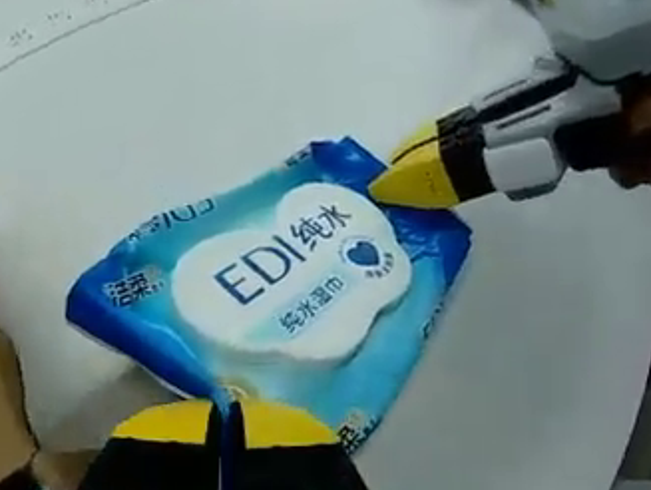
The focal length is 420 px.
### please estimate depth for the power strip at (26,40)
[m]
The range from the camera to the power strip at (26,40) is 0.265 meters.

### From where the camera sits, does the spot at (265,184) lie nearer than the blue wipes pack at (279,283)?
no

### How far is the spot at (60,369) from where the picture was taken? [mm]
The spot at (60,369) sits 169 millimeters from the camera.

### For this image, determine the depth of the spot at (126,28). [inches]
The spot at (126,28) sits 11.7 inches from the camera.

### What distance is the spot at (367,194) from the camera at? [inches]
The distance between the lens and the spot at (367,194) is 8.4 inches.

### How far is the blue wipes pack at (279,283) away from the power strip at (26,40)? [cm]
The straight-line distance between the blue wipes pack at (279,283) and the power strip at (26,40) is 32.6 centimeters.

